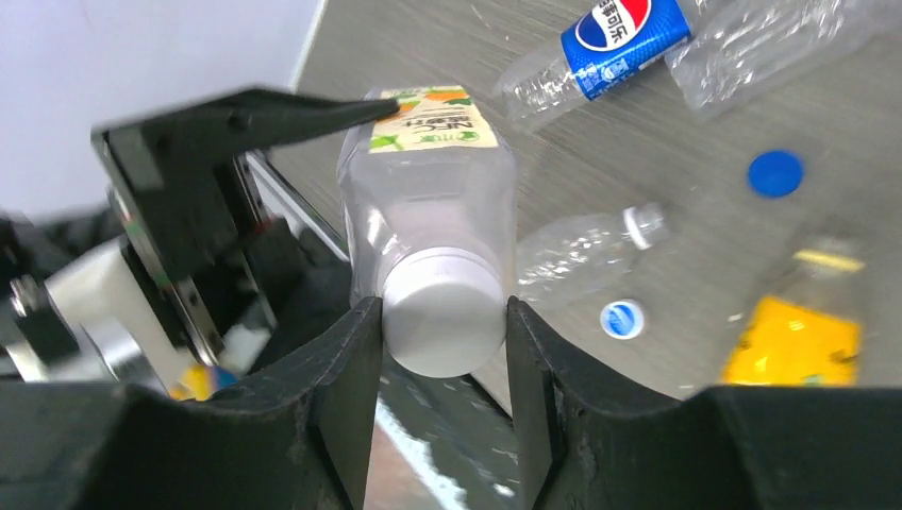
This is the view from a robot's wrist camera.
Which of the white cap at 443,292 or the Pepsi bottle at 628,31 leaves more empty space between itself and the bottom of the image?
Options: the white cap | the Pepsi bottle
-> the Pepsi bottle
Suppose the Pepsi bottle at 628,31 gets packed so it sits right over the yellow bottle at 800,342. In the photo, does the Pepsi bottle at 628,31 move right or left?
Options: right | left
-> right
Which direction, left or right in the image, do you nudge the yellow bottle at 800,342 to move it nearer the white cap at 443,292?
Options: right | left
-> left
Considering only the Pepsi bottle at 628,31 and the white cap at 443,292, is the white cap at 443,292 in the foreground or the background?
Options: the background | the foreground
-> the foreground
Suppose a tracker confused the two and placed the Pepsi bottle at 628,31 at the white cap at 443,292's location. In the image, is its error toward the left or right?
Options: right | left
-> left
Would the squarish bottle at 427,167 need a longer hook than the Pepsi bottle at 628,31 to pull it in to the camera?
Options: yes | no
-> no
